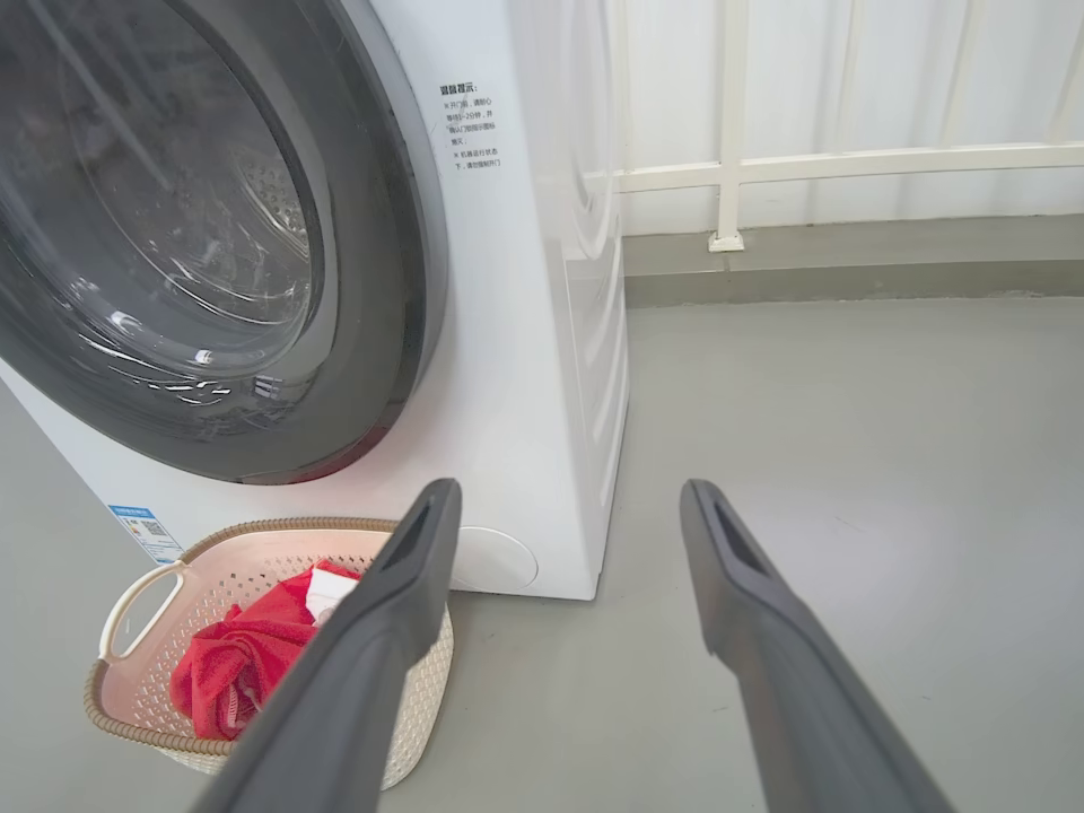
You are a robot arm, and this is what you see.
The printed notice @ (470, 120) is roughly 3.5 cm across.
